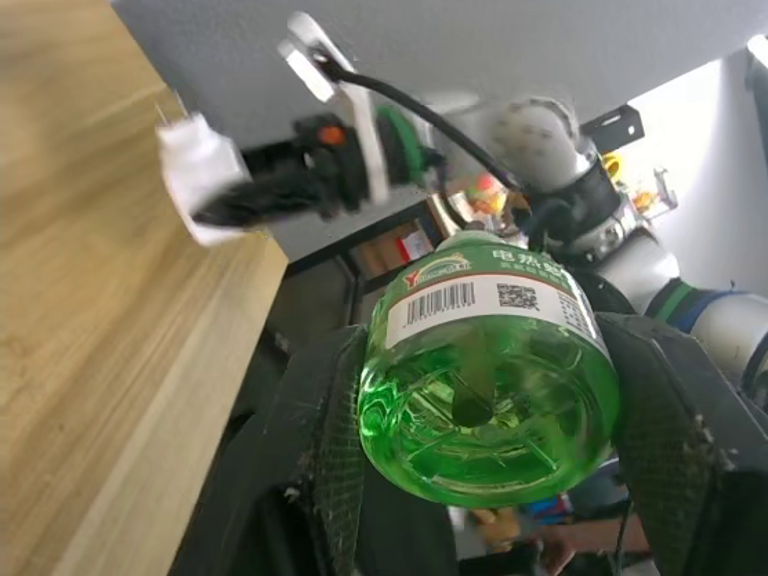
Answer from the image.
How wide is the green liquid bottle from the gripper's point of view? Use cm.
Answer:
4.2 cm.
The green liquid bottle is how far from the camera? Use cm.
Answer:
8.7 cm.
